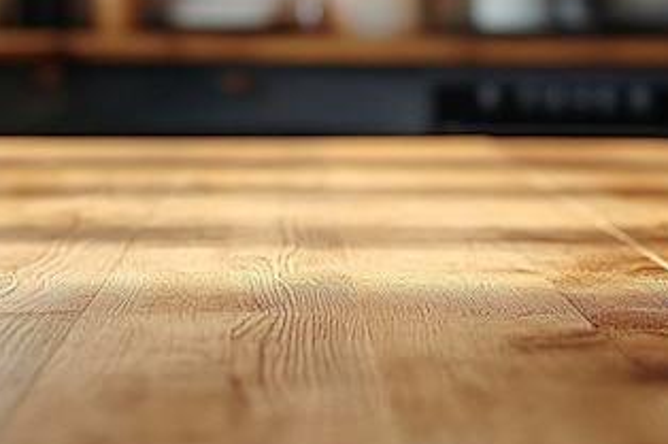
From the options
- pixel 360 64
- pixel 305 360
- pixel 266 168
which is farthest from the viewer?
pixel 360 64

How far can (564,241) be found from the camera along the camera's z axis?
3.58 feet

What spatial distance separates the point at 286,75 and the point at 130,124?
16.3 inches

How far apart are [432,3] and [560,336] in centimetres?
394

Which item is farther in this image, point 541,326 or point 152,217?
point 152,217

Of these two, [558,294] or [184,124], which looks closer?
[558,294]

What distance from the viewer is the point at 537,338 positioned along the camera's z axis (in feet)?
2.48

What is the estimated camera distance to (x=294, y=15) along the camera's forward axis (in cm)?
460

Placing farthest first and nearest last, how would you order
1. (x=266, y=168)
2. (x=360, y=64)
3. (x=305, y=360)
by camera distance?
(x=360, y=64), (x=266, y=168), (x=305, y=360)

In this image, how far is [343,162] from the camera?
1.68 meters

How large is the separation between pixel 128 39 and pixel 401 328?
330 centimetres

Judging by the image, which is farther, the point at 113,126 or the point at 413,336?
the point at 113,126

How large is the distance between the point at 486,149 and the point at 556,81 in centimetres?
222

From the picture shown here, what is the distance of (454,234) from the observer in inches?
43.9

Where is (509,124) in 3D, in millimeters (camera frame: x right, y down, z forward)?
(429, -240, 3985)

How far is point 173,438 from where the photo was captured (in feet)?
1.86

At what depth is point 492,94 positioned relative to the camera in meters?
3.98

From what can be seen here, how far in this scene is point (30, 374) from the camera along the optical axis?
665 mm

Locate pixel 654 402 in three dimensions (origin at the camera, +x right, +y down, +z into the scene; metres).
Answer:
(0.12, 0.07, 0.63)

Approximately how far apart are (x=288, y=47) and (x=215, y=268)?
10.1ft

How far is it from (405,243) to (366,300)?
0.22m

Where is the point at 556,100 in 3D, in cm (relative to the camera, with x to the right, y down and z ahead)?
(54, -30, 397)

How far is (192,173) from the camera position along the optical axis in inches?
61.0
